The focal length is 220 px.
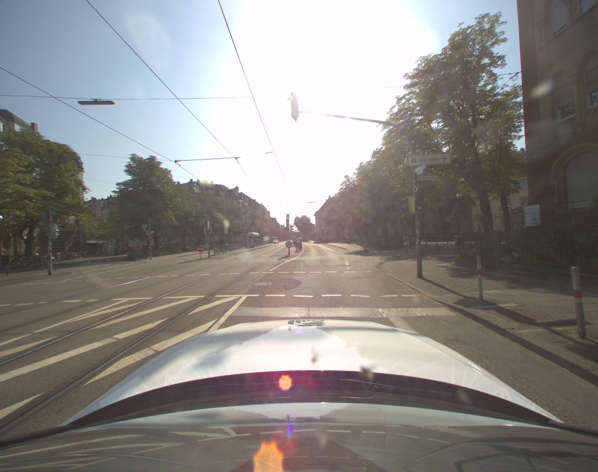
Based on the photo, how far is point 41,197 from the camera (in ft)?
62.1

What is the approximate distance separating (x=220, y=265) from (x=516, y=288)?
13398mm

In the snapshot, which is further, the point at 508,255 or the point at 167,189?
the point at 167,189

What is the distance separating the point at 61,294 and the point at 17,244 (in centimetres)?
3541

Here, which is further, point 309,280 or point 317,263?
point 317,263

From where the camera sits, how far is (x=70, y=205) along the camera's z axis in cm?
2572

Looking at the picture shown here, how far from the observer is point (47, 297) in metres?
7.20

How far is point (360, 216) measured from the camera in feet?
91.2

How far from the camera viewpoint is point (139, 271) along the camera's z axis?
13132mm

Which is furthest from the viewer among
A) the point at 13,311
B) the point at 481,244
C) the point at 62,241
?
the point at 62,241

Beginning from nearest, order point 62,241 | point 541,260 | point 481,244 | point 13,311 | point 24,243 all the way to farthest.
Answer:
1. point 13,311
2. point 541,260
3. point 481,244
4. point 24,243
5. point 62,241

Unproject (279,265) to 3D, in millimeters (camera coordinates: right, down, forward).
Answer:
(-1342, 1708, 12565)

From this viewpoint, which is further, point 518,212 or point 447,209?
point 447,209

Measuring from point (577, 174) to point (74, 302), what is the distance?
1931 centimetres

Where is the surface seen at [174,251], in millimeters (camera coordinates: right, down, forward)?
(-18220, 2368, 31801)

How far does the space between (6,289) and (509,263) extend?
801 inches

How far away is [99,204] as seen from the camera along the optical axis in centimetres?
7951

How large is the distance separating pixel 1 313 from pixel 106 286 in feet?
9.69

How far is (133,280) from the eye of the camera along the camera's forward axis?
960 centimetres

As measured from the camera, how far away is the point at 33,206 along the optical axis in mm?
19848

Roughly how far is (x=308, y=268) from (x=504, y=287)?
7.26 meters

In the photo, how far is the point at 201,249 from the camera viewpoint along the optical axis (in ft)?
65.0

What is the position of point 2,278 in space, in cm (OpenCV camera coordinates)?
(-1752, 250, 1302)
